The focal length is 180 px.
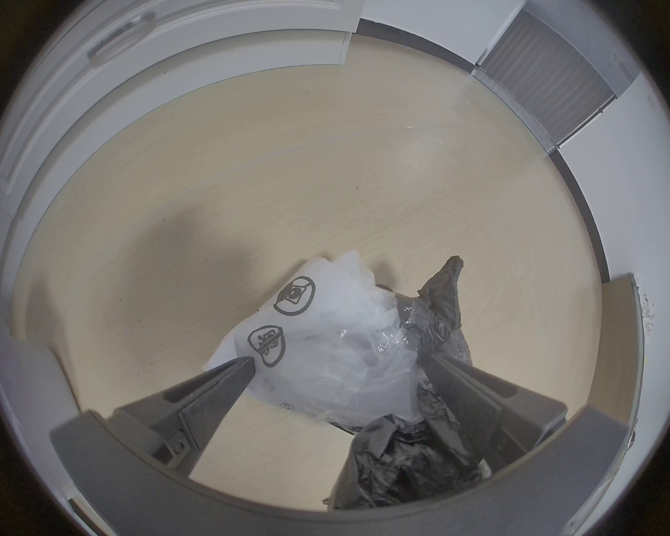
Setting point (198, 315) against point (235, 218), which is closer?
point (198, 315)

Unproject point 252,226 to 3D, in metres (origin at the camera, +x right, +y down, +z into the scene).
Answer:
(-0.067, -0.034, 0.139)

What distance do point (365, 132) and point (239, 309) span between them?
0.244 metres

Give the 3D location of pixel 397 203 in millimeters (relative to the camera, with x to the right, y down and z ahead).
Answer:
(64, -65, 173)

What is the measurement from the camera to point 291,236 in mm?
143

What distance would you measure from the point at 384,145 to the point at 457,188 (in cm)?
11.4

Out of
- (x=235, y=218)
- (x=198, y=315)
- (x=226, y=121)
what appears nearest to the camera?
(x=198, y=315)

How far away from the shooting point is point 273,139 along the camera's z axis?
0.549 ft

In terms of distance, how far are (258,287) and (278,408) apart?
3.58 inches

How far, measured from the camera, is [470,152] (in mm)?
250

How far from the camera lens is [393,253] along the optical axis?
0.157m

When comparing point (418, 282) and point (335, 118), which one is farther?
point (335, 118)

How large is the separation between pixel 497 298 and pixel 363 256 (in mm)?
180

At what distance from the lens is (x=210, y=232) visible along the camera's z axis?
0.427 ft

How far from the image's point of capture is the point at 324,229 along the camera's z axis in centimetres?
15.0

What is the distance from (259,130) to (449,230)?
245mm

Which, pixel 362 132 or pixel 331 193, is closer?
pixel 331 193

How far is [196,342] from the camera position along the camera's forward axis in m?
0.107

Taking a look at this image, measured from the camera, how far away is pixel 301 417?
0.108 meters

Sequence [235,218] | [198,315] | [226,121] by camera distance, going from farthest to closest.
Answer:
[226,121] > [235,218] > [198,315]

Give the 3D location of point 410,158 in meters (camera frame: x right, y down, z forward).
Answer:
(0.096, -0.140, 0.200)

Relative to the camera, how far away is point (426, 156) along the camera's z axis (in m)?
0.209

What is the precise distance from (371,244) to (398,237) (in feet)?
0.096
